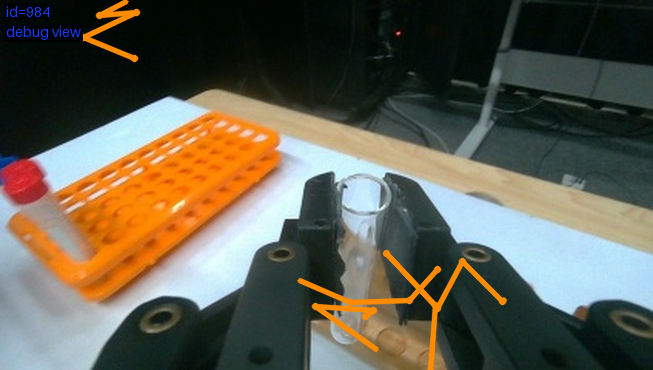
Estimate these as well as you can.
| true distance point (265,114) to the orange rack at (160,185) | 28.0 cm |
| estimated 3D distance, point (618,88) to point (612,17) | 33.6 cm |
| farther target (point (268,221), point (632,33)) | point (632,33) |
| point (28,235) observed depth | 28.1 cm |
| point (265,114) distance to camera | 57.2 cm |
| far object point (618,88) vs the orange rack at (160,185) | point (618,88) |
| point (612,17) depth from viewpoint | 135.9 cm |
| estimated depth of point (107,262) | 25.7 cm |
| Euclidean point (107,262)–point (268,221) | 14.4 cm |
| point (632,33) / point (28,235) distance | 195.7 cm |
